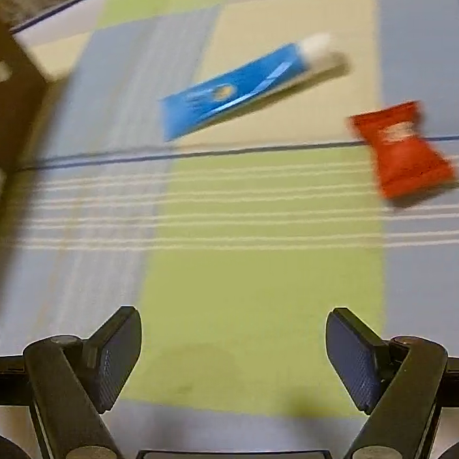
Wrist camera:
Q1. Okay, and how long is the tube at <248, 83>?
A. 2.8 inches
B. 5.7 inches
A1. B

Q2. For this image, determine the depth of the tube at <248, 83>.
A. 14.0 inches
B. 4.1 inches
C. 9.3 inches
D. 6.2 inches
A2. A

